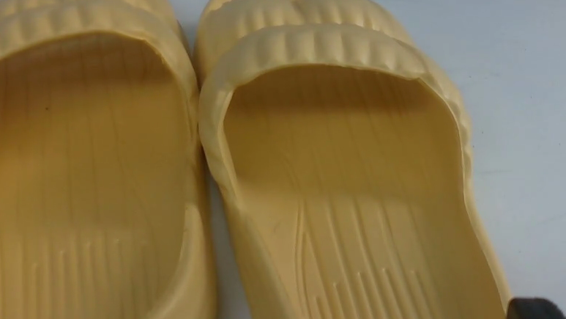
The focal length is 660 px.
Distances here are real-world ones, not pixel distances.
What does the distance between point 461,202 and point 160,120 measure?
13.8 centimetres

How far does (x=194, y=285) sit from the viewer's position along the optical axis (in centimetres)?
21.9

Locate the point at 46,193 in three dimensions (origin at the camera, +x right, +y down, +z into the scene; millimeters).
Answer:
(-92, 14, 271)

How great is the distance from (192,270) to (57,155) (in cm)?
9.9

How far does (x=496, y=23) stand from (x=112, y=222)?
0.228 m

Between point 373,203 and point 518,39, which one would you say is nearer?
point 373,203

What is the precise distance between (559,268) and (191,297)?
13.6 centimetres

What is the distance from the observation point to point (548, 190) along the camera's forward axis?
268mm

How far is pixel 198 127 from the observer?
274 millimetres

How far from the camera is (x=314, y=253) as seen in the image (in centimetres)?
23.8

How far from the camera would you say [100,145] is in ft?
0.954

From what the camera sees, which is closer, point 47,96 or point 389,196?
point 389,196

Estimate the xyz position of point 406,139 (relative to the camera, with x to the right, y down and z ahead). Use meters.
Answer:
(0.052, -0.008, 0.276)

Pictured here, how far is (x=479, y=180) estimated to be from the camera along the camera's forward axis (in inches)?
10.82

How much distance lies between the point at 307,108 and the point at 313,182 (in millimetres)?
45

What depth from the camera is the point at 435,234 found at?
23.8cm

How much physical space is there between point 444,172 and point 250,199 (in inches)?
2.98

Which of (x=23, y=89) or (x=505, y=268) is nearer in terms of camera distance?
(x=505, y=268)

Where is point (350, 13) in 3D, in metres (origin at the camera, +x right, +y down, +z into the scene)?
(0.028, -0.060, 0.275)

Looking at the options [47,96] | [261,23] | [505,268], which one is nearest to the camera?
[505,268]

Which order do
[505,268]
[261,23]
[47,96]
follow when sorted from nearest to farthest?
[505,268] < [261,23] < [47,96]

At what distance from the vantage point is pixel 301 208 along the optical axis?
0.833 feet

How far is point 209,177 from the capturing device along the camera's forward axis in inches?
11.00
